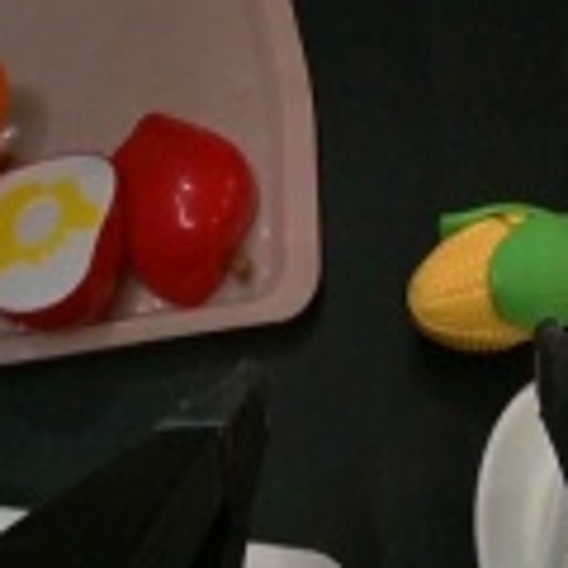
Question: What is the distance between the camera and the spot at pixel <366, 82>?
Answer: 0.316 m

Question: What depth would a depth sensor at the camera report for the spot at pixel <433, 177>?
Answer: 0.303 m

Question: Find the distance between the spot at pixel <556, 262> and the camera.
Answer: 0.255 m

